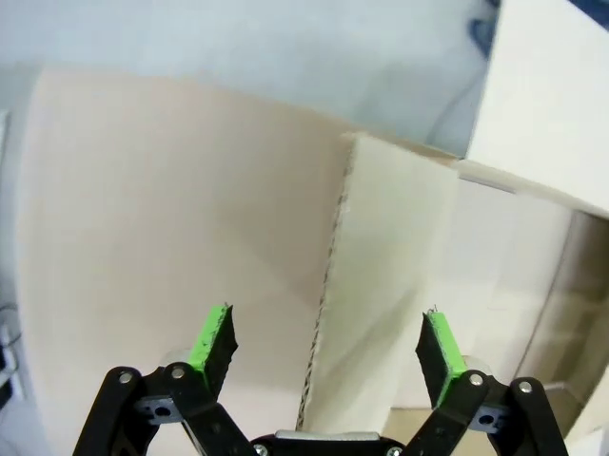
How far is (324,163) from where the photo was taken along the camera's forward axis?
274 millimetres

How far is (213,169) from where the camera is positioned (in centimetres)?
26.8

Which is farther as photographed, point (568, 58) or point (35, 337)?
point (35, 337)

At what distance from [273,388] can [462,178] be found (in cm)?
26.7

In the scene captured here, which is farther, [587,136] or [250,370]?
[250,370]

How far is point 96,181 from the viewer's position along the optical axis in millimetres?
261

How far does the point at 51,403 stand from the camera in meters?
0.309

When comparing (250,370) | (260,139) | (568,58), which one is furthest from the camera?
(250,370)

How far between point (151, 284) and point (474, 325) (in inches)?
12.58

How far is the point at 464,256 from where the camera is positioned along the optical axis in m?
0.299

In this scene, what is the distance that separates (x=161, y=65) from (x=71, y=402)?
383 mm

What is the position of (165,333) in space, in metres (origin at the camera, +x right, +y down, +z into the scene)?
(-0.131, 0.095, 0.298)

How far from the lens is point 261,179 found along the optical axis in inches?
10.75

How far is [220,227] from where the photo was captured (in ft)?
0.918

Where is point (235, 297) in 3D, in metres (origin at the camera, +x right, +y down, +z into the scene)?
(-0.060, 0.057, 0.295)

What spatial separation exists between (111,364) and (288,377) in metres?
0.186

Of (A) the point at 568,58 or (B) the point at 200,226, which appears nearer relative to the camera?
(A) the point at 568,58

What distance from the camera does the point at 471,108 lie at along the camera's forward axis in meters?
0.279

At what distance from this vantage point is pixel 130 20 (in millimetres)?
238

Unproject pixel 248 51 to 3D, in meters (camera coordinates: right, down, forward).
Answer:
(-0.045, -0.147, 0.251)

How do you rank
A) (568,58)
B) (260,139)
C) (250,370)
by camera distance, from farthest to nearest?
(250,370), (260,139), (568,58)

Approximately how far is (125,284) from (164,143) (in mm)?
132

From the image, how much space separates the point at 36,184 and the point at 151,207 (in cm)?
12.9
